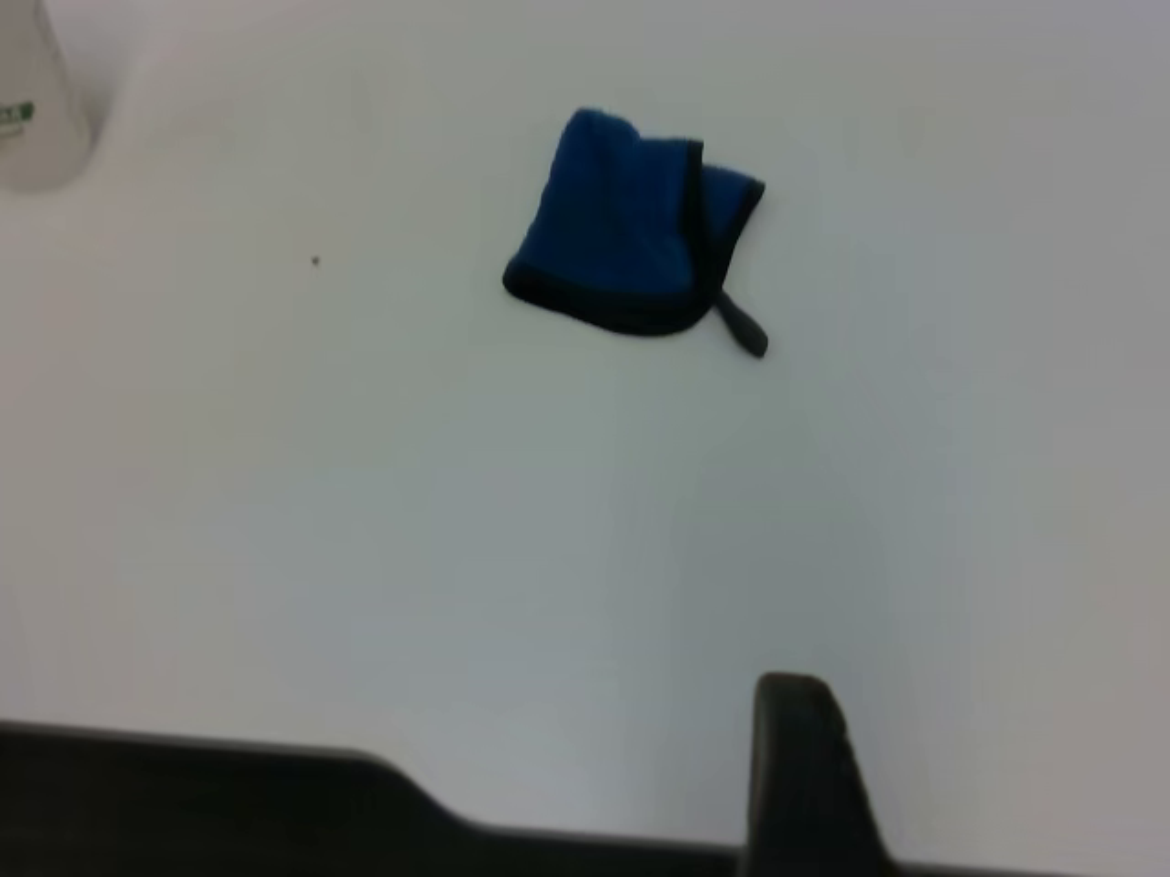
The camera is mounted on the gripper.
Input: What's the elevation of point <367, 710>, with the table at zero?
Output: It's 0.0 cm up.
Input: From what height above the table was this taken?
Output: The camera is at 46.6 cm.
